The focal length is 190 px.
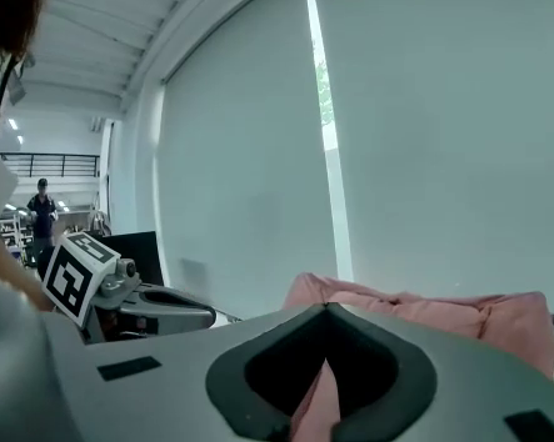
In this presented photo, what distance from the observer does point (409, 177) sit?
0.46m

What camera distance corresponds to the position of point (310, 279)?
21.85 inches

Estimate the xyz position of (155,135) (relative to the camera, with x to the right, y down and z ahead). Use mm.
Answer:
(-1131, -738, 1563)

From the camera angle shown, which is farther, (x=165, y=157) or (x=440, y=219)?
(x=165, y=157)

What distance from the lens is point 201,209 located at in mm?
1139

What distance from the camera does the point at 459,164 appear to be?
0.36 metres

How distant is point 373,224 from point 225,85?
106.7 cm

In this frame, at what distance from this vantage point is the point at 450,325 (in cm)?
23.9

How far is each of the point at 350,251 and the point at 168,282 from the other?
163.6cm

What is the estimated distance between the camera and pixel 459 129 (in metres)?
0.34

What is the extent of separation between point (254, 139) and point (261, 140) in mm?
49

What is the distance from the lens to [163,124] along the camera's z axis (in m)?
1.51

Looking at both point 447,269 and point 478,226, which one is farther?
point 447,269

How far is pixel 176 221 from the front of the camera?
1.38 meters

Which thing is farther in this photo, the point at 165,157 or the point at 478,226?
the point at 165,157

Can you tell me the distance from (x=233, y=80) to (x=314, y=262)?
3.368 feet

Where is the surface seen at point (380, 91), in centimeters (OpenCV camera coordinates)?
(32.1, -43.3, 47.8)
